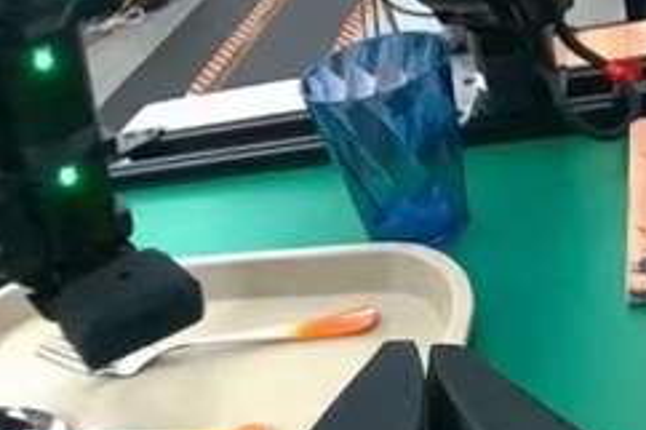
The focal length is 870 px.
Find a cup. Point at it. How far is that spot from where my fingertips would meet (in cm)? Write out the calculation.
Where the fingertips would meet: at (426, 378), depth ≈ 11.0 cm
Cup: at (353, 108), depth ≈ 48.0 cm
Ahead = object depth - fingertip depth = 48.0 - 11.0 = 37.0 cm
Right of the fingertips ≈ -0.6 cm
Down from the fingertips ≈ -8.5 cm
Total distance = sqrt(ahead^2 + right^2 + down^2) = sqrt(37.0^2 + (-0.6)^2 + (-8.5)^2) = 38.0 cm
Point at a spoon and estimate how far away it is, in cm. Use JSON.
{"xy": [14, 428], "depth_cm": 48.2}
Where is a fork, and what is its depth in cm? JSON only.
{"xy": [343, 324], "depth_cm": 48.2}
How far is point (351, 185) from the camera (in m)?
0.53
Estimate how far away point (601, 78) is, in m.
0.60
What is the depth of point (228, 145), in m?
0.72
